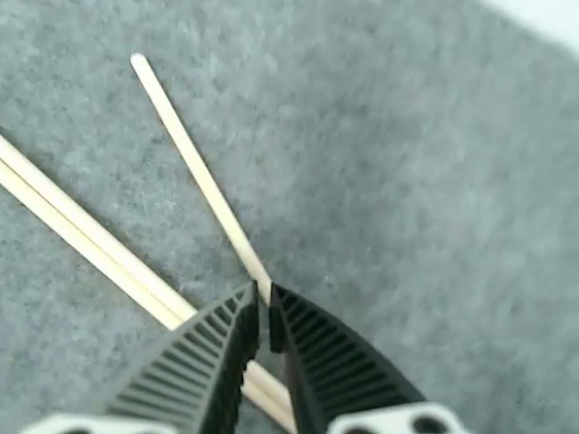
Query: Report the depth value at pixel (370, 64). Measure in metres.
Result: 0.177 metres
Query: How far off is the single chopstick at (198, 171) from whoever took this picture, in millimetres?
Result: 159 millimetres
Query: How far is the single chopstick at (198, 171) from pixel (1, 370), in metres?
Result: 0.088 metres
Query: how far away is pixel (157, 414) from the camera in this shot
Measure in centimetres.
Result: 8.0 centimetres
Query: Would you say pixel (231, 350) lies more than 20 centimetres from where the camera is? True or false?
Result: False
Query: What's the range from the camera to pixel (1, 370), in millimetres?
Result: 138 millimetres
